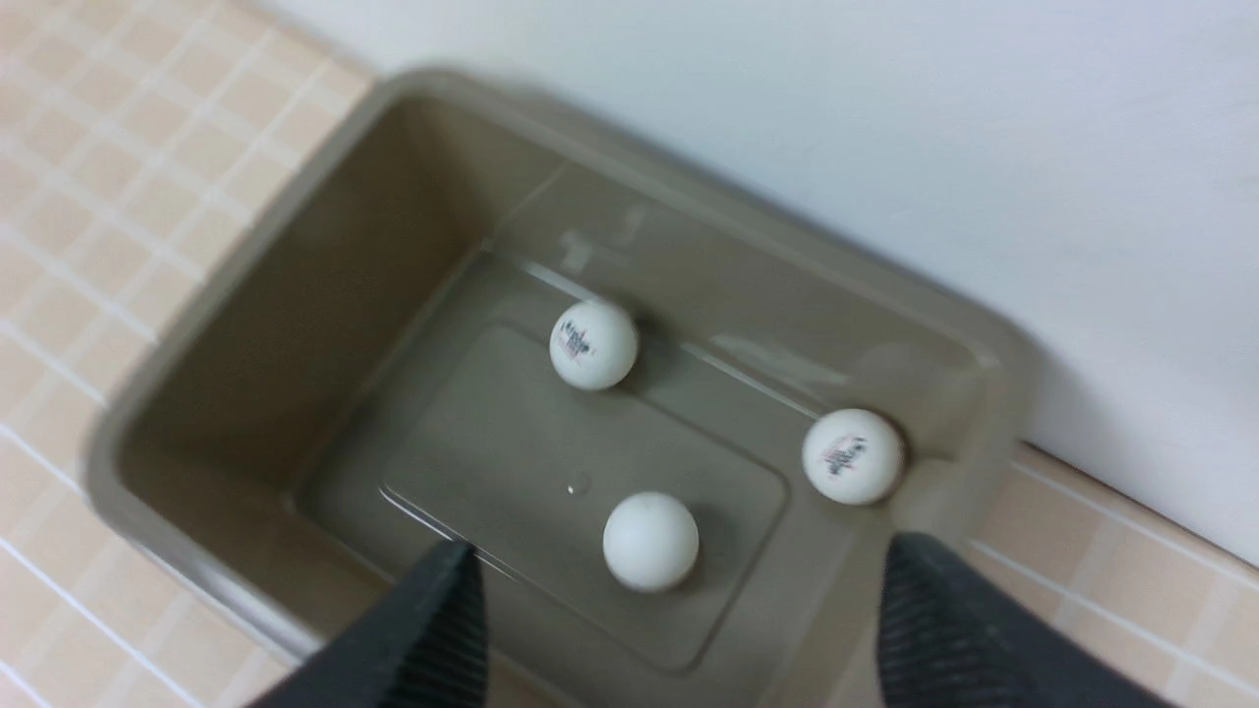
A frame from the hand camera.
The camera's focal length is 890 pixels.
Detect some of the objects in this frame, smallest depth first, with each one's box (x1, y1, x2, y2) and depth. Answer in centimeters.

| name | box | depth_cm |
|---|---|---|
| white ping pong ball | [603, 492, 699, 593] | 35.0 |
| white ping pong ball | [803, 409, 904, 504] | 35.4 |
| white ping pong ball | [549, 300, 638, 390] | 38.3 |
| gray plastic bin | [87, 72, 1030, 708] | 43.8 |

